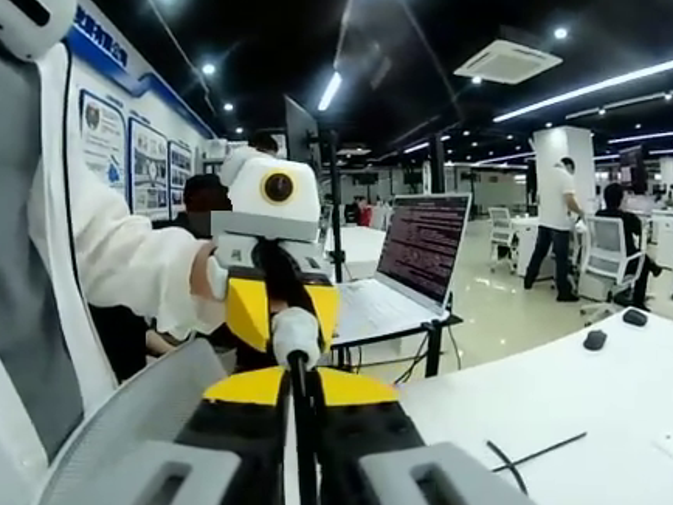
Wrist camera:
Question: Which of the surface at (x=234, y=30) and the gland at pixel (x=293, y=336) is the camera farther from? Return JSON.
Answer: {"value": "surface at (x=234, y=30)"}

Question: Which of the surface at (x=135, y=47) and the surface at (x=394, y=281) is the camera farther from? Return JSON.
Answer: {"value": "surface at (x=135, y=47)"}

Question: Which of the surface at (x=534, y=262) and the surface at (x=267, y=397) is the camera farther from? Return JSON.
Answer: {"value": "surface at (x=534, y=262)"}

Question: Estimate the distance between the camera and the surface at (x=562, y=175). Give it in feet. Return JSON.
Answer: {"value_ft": 9.2}

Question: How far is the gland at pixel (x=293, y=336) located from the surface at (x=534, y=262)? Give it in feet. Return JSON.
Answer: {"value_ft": 12.9}

